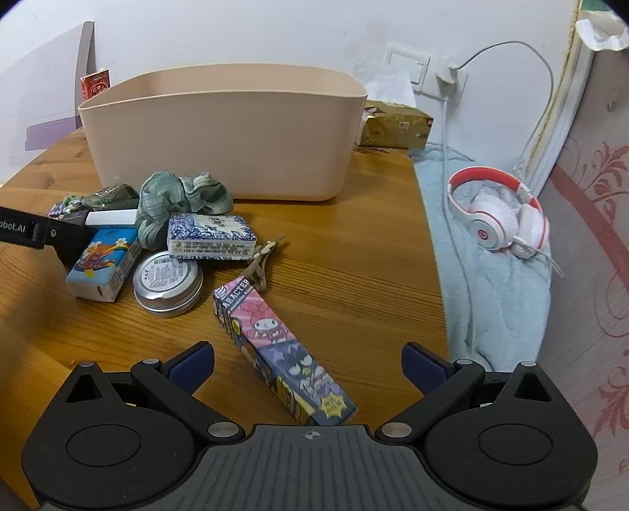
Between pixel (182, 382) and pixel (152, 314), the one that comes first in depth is pixel (182, 382).
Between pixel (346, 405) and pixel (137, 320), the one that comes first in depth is pixel (346, 405).
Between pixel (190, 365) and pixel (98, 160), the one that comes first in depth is pixel (190, 365).
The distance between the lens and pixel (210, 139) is 21.8 cm.
